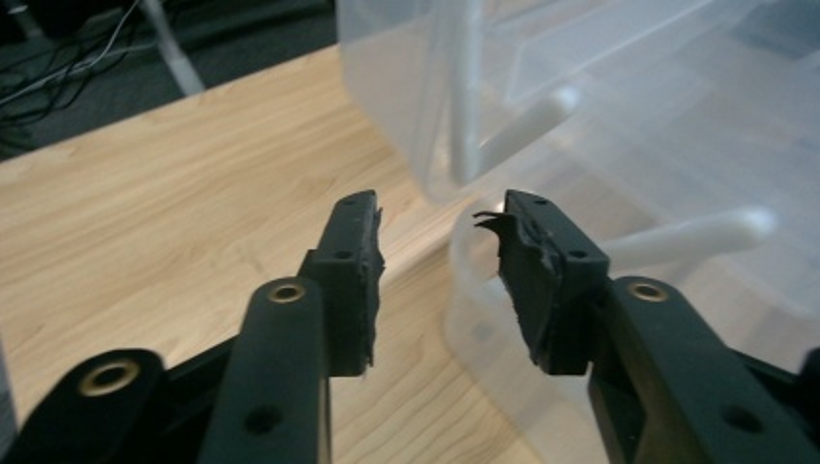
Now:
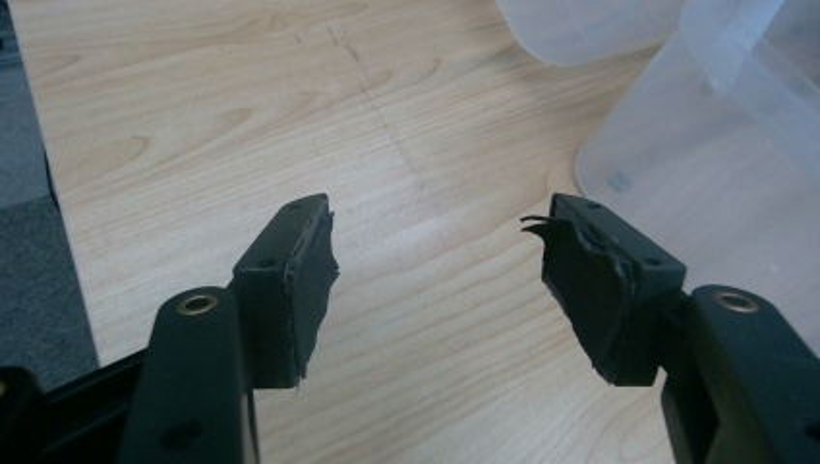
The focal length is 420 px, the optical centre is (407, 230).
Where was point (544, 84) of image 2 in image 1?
[416, 251]
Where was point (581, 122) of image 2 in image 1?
[449, 280]
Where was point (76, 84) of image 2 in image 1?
[40, 350]
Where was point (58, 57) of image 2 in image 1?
[27, 329]
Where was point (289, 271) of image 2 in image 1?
on the gripper
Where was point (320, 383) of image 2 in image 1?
out of view
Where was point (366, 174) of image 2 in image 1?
hidden
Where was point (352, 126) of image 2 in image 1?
hidden
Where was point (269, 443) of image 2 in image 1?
out of view
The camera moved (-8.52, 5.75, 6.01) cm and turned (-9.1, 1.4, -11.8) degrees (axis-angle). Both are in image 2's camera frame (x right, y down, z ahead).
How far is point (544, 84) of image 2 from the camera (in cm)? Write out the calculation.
Match in image 1: (416, 251)
Lens distortion: small
Corrected for the turn = (416, 251) rotated by (9.1, -1.4, 11.8) degrees = (408, 185)
Shift in x = 408 − 544 = -136 px
Pixels from centre = 408 − 407 = 1 px
Depth = (focal length × move right − pixels from centre × move ahead) ÷ shift = (420 × (-8.52) − 1 × 6.01) ÷ (-136) = (-3578.4 − 6.01) ÷ (-136) = -3584.41 ÷ (-136) = 26.4 cm
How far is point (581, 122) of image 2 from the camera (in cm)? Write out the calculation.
Match in image 1: (449, 280)
Lens distortion: small
Corrected for the turn = (449, 280) rotated by (9.1, -1.4, 11.8) degrees = (434, 220)
Shift in x = 434 − 581 = -147 px
Pixels from centre = 434 − 407 = 27 px
Depth = (focal length × move right − pixels from centre × move ahead) ÷ shift = (420 × (-8.52) − 27 × 6.01) ÷ (-147) = (-3578.4 − 162.27) ÷ (-147) = -3740.67 ÷ (-147) = 25.4 cm
